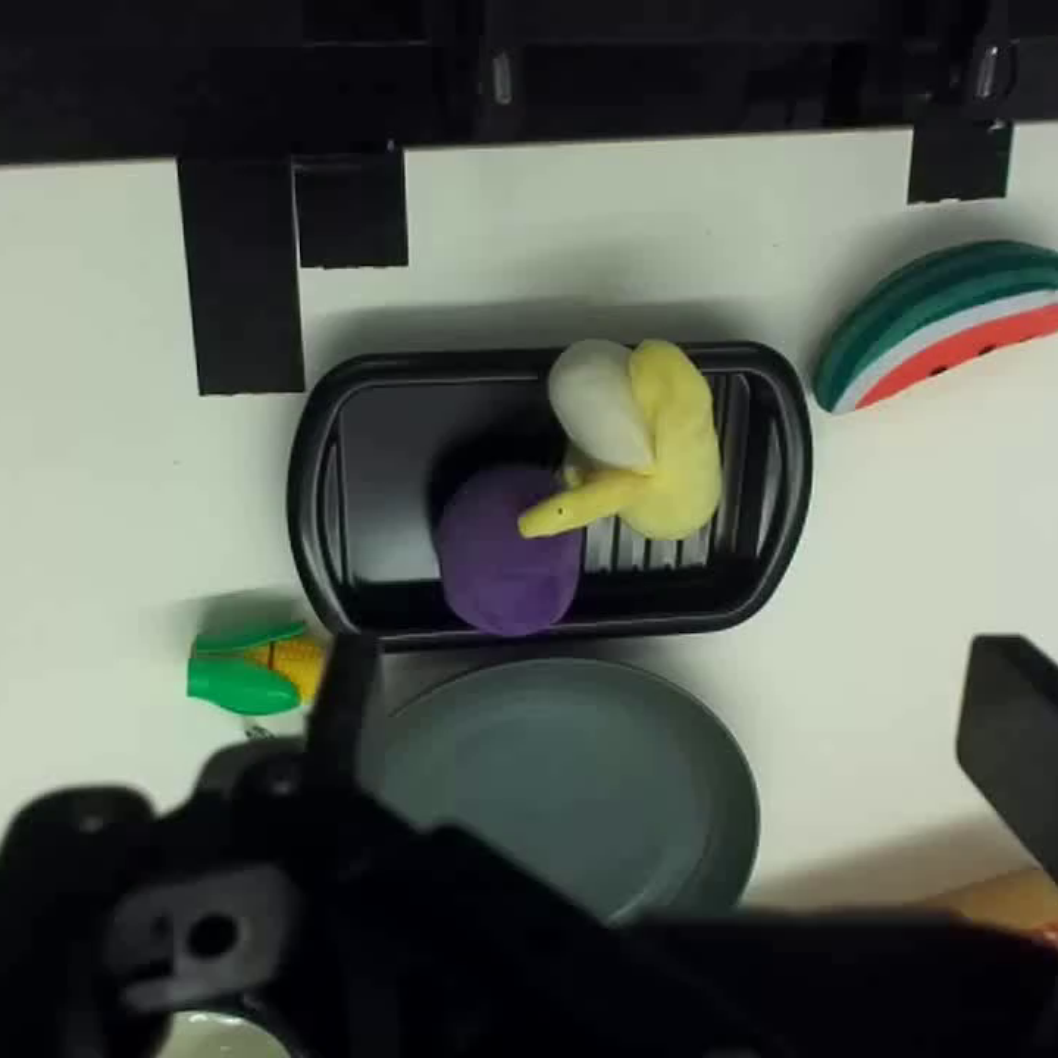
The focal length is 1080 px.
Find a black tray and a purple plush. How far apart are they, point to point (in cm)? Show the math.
Black tray: at (413, 416), depth ~ 51.4 cm
Purple plush: at (510, 575), depth ~ 48.8 cm
Gap across the image ~ 8.7 cm
Depth gap = 51.4 - 48.8 = 2.6 cm
Straight-line distance = sqrt(gap across the image**2 + depth gap**2) = sqrt(8.7**2 + 2.6**2) = 9.1 cm
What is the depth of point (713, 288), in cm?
51.7
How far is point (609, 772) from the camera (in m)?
0.618
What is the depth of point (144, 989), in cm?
10.8
